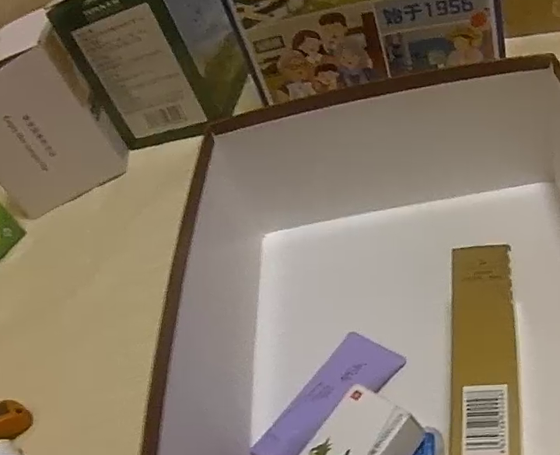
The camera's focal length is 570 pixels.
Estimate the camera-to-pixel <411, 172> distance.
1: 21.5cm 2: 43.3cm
2: 43.3cm
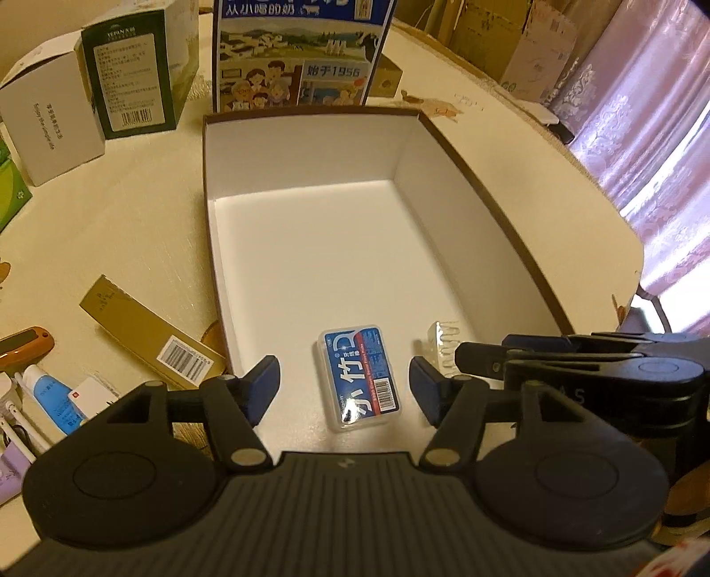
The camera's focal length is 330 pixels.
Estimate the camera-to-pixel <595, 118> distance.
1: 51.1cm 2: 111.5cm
2: 111.5cm
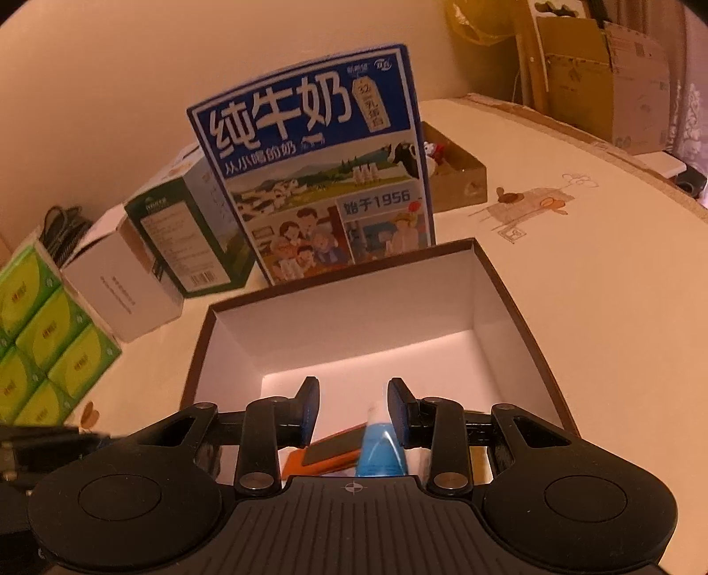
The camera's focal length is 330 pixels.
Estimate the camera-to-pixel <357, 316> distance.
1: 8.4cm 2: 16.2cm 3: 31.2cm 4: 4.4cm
3: 31.2cm
